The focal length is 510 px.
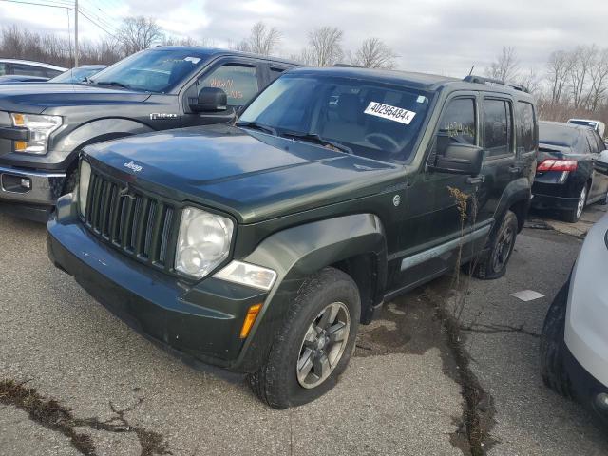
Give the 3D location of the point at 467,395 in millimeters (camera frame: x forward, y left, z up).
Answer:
(3109, -1004, -1027)

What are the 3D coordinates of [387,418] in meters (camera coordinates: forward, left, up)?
(2.78, -0.45, -1.04)

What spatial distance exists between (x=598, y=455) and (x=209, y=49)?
5241mm

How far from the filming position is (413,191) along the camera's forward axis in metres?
3.25

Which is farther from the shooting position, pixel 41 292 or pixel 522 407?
pixel 41 292

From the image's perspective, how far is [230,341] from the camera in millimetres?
2277

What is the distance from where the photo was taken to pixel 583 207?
29.9 ft

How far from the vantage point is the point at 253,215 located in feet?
7.48

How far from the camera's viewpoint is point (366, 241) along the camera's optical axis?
2.80 meters

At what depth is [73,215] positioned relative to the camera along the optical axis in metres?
3.13

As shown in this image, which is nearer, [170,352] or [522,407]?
[170,352]

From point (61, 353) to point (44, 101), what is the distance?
96.8 inches

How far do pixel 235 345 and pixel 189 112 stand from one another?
3.61m

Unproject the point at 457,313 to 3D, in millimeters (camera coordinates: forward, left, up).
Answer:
(4352, -1315, -729)

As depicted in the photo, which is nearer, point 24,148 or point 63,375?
point 63,375

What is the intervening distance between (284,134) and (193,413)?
1981mm

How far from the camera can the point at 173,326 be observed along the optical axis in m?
2.29

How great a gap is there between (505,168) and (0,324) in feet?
13.4

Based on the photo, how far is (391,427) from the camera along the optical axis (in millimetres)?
2711

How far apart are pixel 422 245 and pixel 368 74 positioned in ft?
4.52

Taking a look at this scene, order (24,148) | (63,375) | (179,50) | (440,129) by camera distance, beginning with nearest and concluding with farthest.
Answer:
(63,375) → (440,129) → (24,148) → (179,50)

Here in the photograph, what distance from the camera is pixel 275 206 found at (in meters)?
2.37

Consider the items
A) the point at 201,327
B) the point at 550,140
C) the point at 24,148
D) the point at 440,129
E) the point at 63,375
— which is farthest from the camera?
the point at 550,140
